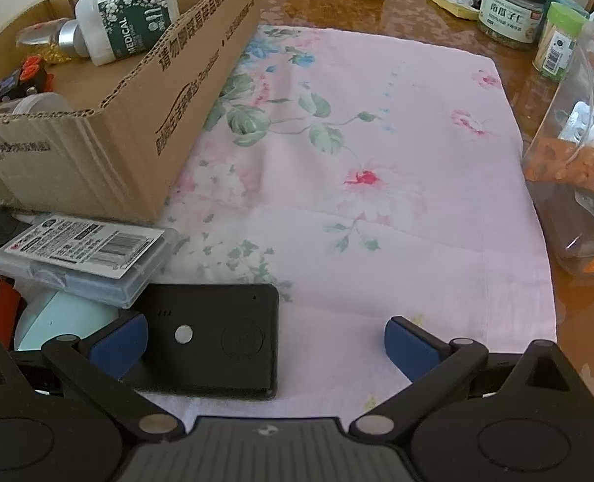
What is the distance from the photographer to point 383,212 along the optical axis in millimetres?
191

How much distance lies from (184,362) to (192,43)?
0.165m

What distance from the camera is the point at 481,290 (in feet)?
0.540

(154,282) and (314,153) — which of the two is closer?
(154,282)

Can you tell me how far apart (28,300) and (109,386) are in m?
0.143

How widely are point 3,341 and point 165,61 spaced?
0.163 m

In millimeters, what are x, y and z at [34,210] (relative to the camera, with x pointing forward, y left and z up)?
(184, 161, 18)

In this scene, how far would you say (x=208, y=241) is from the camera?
0.593ft

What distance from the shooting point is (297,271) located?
17.2cm

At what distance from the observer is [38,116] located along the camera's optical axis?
119mm

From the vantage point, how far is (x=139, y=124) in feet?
0.475

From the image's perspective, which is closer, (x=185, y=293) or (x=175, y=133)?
(x=185, y=293)

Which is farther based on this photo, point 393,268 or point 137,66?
point 393,268

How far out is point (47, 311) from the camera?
136 mm

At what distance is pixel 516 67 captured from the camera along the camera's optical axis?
0.288 metres

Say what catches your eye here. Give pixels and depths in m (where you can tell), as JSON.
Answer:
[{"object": "pink flowered cloth", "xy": [378, 189], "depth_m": 0.199}, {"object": "clear labelled case", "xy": [82, 254]}]

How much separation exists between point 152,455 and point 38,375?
4.8cm

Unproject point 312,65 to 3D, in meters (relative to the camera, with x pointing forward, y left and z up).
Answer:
(0.268, -0.014, 0.139)
